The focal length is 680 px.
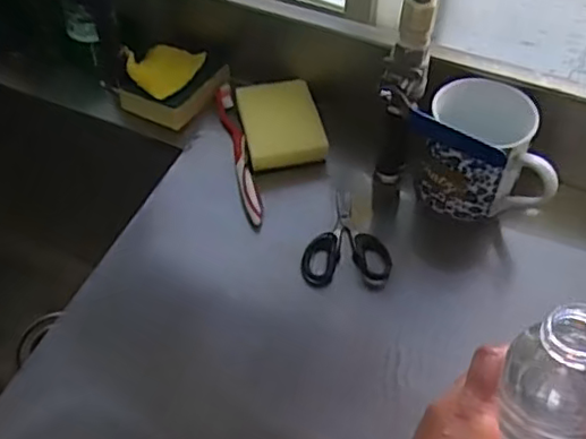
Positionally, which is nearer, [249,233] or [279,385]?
[279,385]

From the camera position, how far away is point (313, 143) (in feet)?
2.187

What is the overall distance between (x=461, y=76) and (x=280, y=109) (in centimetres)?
17.7

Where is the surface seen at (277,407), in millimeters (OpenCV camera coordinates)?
(-13, 150, 542)

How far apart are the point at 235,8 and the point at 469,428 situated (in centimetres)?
50.9

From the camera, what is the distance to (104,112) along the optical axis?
31.41 inches

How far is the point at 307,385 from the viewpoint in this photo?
550 mm

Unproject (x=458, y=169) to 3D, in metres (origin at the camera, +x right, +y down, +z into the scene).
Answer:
(0.144, -0.044, 0.598)

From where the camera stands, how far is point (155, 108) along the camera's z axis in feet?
2.322

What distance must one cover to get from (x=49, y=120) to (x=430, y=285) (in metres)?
0.783

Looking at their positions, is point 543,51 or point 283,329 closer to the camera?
point 283,329

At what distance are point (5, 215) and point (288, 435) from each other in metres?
0.809

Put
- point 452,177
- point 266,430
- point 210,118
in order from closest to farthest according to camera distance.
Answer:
1. point 266,430
2. point 452,177
3. point 210,118

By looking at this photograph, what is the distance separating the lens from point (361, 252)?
2.047ft

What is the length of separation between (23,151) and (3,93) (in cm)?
10.2

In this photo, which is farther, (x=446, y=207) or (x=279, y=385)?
(x=446, y=207)

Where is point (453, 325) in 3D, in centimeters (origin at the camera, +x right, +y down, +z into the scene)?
(13.9, 9.2, 59.4)

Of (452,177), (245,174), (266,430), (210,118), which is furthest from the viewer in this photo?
(210,118)

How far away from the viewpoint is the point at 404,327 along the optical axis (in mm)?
583

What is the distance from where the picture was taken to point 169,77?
716mm

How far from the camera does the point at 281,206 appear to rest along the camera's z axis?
0.662 m

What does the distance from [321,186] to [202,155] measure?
4.96 inches

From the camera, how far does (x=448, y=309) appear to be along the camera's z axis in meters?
0.611
